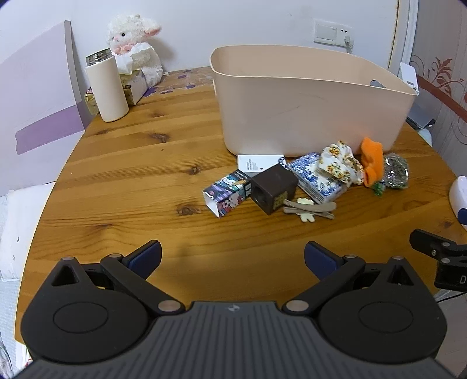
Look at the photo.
In this photo, the way the cartoon box at (229, 191) must go, left or right, to reach the white bottle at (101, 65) is left.
For the plush lamb to be centred across the width of the image, it must move to the right.
Pushing the plush lamb to the beige bin at (287, 100) moves it, in depth from the camera, closer
